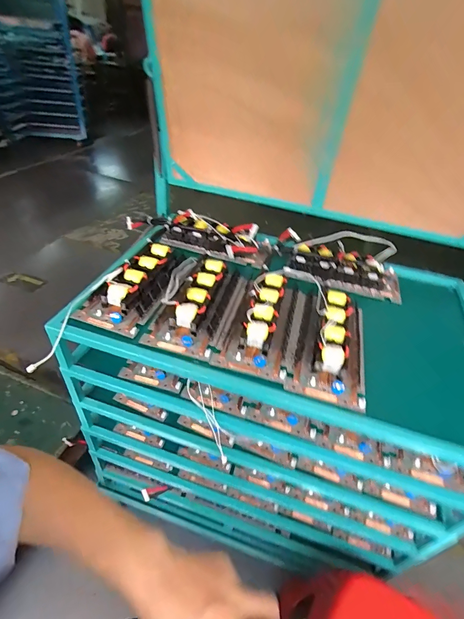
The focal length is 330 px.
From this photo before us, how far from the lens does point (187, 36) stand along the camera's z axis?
73.9 centimetres

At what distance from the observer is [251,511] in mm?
883

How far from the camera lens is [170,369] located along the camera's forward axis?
58.7cm

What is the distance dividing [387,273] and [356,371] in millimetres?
380

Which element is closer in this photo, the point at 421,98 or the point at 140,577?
the point at 140,577

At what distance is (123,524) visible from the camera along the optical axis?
280 millimetres

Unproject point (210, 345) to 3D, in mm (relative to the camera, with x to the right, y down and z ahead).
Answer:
(-40, 68, 629)

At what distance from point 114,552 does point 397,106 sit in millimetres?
980

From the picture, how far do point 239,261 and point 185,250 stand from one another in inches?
5.69

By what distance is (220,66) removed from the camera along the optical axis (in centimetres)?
89.2

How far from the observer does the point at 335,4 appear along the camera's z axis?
95.6cm

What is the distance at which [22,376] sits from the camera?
1171 mm

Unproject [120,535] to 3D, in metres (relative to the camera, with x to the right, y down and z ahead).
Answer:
(-0.092, 0.187, 0.274)

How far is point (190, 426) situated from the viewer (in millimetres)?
754

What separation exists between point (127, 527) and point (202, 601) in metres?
0.081

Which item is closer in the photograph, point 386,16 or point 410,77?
point 386,16

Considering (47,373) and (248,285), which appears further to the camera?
(47,373)

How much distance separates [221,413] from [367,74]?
775 mm

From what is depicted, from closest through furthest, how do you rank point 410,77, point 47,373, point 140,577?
point 140,577 < point 410,77 < point 47,373

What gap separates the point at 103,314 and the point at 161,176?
477 mm

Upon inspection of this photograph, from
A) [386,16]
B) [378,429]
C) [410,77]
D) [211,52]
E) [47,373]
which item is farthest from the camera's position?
[47,373]

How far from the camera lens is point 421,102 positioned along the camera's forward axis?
0.786 meters

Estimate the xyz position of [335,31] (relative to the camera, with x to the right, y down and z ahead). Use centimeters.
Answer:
(32.2, -86.3, 102.9)
